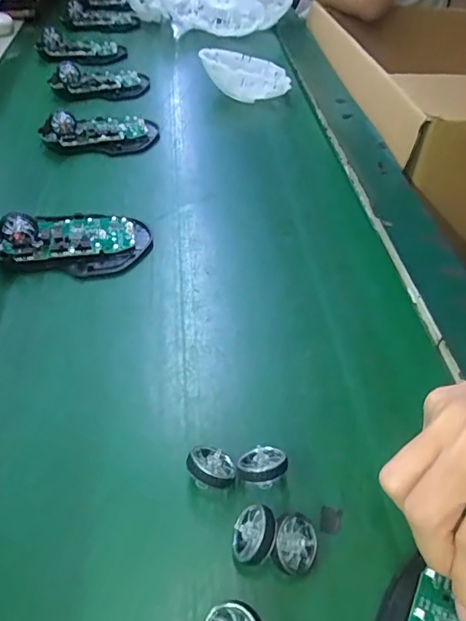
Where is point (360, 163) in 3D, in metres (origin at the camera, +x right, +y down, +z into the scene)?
(0.134, -0.154, 0.491)

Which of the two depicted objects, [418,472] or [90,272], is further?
[90,272]

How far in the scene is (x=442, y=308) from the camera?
1.133ft

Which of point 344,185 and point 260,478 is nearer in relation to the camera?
point 260,478

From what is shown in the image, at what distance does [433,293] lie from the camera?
356mm

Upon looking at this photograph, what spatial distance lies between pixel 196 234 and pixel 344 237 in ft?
0.43

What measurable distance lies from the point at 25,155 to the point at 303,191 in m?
0.30

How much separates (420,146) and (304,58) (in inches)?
13.87

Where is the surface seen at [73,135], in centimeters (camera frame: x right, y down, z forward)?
(-16.4, -18.0, 49.0)

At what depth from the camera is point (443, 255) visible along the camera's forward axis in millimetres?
391

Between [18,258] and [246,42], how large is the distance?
2.101ft

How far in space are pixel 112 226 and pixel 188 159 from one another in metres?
0.14

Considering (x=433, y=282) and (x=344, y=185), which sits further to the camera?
(x=344, y=185)

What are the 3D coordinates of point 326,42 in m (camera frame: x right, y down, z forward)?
(0.163, -0.463, 0.819)

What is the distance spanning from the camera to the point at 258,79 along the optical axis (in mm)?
596

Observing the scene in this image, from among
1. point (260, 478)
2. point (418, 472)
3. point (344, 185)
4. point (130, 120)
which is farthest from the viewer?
point (130, 120)

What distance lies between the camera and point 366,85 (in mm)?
656

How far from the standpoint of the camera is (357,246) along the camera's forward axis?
1.335ft

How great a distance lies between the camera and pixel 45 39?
2.267 ft

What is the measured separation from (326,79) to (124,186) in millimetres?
388

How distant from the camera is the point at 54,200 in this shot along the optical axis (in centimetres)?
45.2

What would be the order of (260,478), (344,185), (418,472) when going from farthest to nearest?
(344,185), (260,478), (418,472)

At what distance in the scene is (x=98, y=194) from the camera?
0.45m
